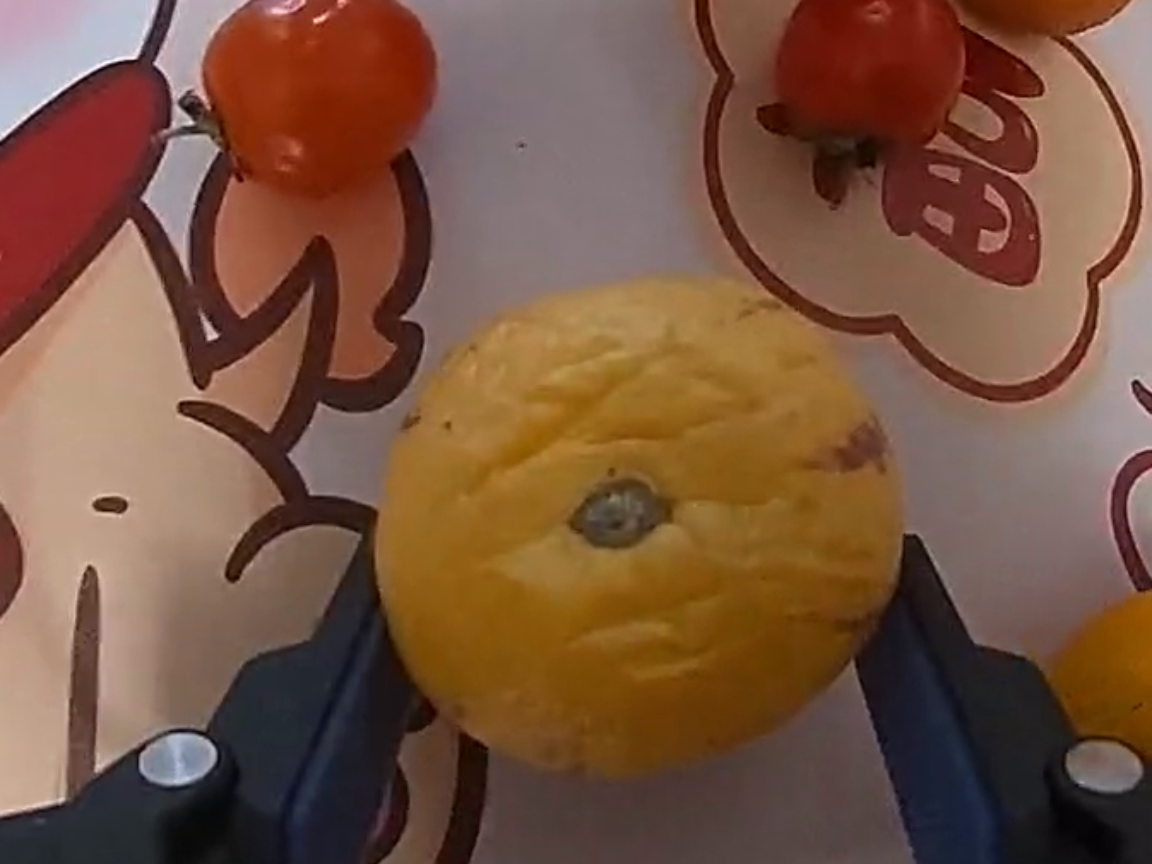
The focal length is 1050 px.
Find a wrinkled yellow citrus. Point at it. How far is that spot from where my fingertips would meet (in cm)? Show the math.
Where the fingertips would meet: at (623, 571), depth ≈ 13.1 cm
Wrinkled yellow citrus: at (635, 531), depth ≈ 8.5 cm
Ahead = object depth - fingertip depth = 8.5 - 13.1 = -4.6 cm
Right of the fingertips ≈ 0.1 cm
Down from the fingertips ≈ -1.6 cm
Total distance = sqrt(ahead^2 + right^2 + down^2) = sqrt((-4.6)^2 + 0.1^2 + (-1.6)^2) = 4.9 cm
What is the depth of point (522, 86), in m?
0.146
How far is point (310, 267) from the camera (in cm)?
13.4
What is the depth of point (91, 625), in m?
0.117
